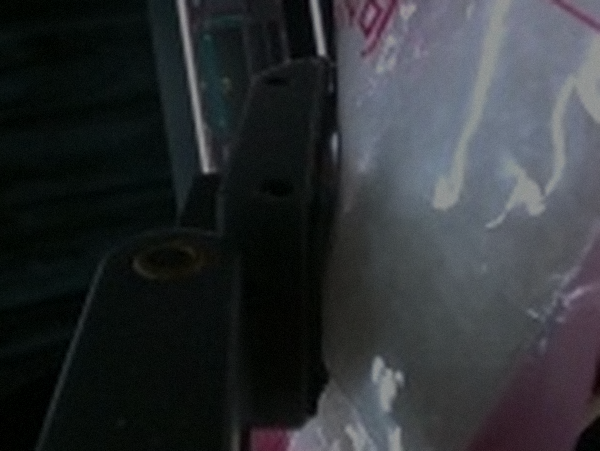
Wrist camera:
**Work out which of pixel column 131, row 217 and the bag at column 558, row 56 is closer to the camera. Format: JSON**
{"value": "bag at column 558, row 56"}

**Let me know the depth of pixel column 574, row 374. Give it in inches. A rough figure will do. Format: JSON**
{"value_in": 3}

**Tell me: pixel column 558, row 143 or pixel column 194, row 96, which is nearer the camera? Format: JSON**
{"value": "pixel column 558, row 143"}

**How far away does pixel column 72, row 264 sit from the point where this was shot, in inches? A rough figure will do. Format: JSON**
{"value_in": 104}

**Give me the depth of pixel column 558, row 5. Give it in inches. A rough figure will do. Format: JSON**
{"value_in": 3}

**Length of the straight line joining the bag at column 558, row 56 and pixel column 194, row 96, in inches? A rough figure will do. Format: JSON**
{"value_in": 75}

